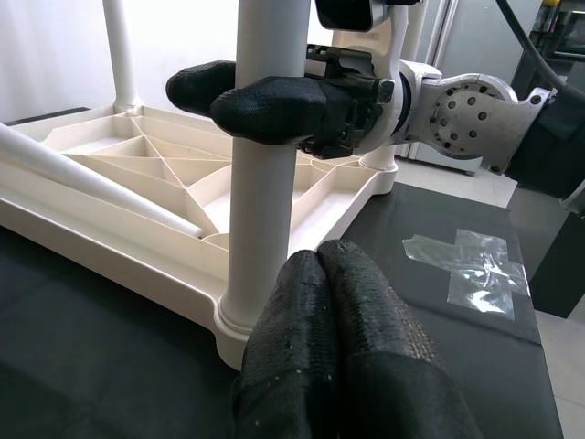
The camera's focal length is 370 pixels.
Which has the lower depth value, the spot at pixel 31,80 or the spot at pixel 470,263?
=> The spot at pixel 470,263.
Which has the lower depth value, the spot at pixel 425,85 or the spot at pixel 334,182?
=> The spot at pixel 425,85.
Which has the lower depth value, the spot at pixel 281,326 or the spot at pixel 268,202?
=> The spot at pixel 281,326.
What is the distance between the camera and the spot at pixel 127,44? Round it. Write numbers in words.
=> Fifty-five centimetres.
